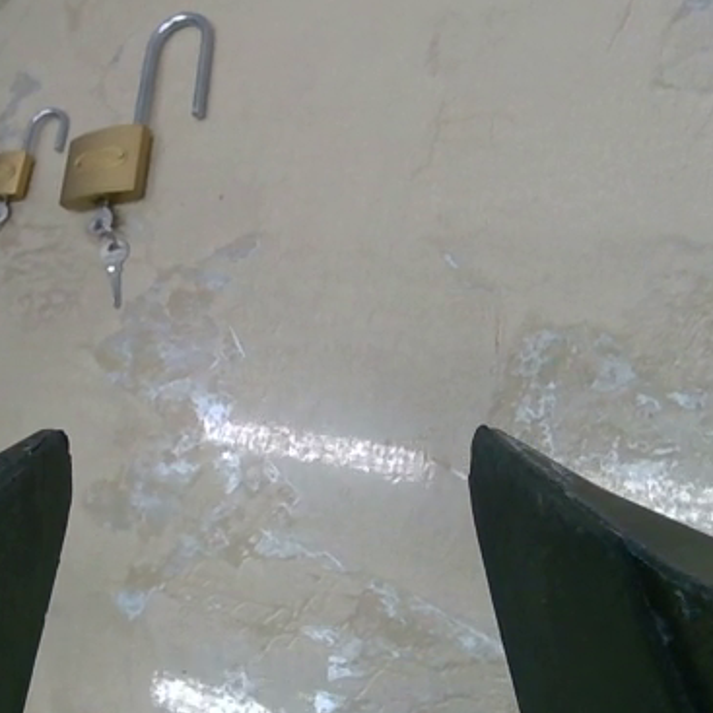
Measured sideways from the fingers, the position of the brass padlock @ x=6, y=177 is 7.0 in to the left.
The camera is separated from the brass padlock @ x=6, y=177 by 20.0 in.
